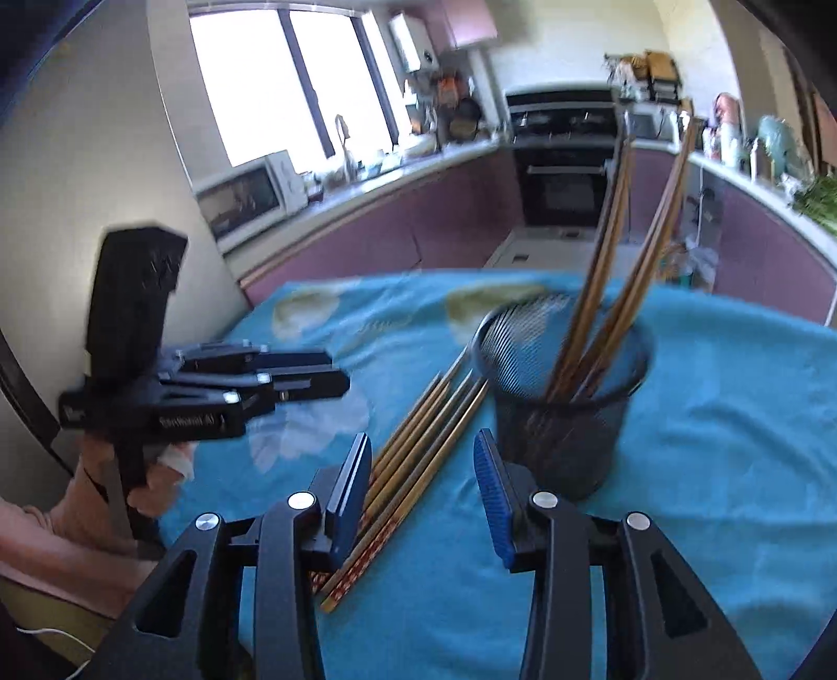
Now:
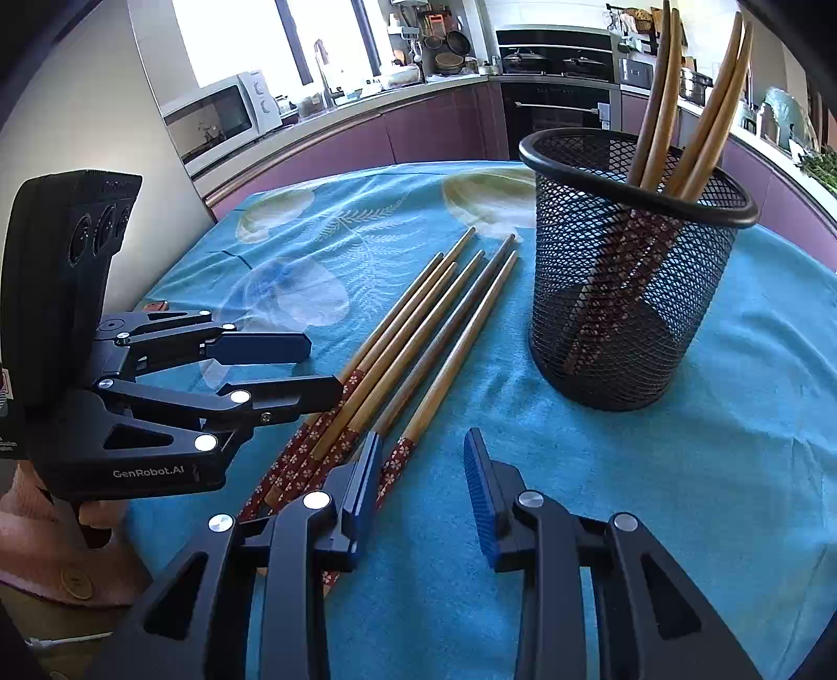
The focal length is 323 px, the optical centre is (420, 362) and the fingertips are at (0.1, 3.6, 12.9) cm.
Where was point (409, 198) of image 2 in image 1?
[418, 313]
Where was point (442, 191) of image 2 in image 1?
[445, 307]
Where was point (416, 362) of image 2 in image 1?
[415, 465]
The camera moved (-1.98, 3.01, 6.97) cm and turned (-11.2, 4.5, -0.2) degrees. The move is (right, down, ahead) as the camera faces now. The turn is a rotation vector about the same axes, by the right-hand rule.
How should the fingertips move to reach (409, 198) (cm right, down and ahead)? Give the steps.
Match in image 1: (418, 313)
Lens distortion: too large to triangulate
Estimated depth ≈ 28.0 cm
Right of the camera ≈ -1.1 cm
Down from the camera ≈ -15.7 cm
Offset = (right, down, depth) - fingertips = (-1.1, -15.7, 28.0) - (0.1, 3.6, 12.9) = (-1.2, -19.3, 15.1) cm
If I closed now, would that point be between the fingertips? no
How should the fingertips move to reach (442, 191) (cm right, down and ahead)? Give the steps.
Match in image 1: (445, 307)
Lens distortion: too large to triangulate
Estimated depth ≈ 27.6 cm
Right of the camera ≈ 2.1 cm
Down from the camera ≈ -16.3 cm
Offset = (right, down, depth) - fingertips = (2.1, -16.3, 27.6) - (0.1, 3.6, 12.9) = (2.0, -19.9, 14.7) cm
If I closed now, would that point be between the fingertips? no
